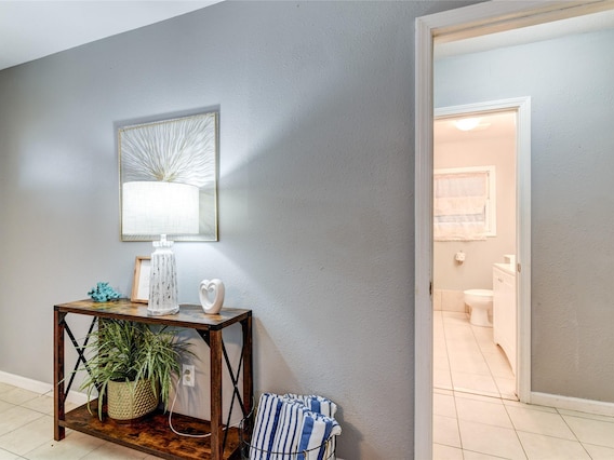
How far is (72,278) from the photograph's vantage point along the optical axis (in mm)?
2132

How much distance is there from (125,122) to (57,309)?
113cm

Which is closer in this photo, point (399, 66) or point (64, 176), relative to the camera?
point (399, 66)

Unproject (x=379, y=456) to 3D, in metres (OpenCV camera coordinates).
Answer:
(0.31, 0.99, 1.47)

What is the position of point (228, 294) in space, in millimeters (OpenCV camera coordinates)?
(-413, 336, 1724)

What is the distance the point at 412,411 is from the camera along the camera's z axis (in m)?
1.42

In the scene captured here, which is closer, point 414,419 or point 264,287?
point 414,419

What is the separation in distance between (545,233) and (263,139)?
1.89 m

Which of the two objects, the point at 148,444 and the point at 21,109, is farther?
the point at 21,109

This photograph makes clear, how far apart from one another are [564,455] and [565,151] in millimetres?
1708

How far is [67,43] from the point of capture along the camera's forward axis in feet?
6.79

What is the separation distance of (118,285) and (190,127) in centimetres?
106

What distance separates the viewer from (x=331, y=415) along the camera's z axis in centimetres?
147

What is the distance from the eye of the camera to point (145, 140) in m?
1.90

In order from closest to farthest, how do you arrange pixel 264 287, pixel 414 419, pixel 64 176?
pixel 414 419
pixel 264 287
pixel 64 176

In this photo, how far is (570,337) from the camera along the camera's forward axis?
2.16 meters

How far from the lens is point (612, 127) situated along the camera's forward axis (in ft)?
6.92

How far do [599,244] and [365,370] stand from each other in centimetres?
172

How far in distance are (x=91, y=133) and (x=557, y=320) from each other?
3195 millimetres

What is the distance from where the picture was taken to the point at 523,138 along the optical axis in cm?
223

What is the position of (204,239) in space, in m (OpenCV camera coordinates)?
(-0.55, 0.05, 1.77)

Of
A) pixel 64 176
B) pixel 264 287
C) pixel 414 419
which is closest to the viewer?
pixel 414 419

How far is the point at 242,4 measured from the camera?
1.70m
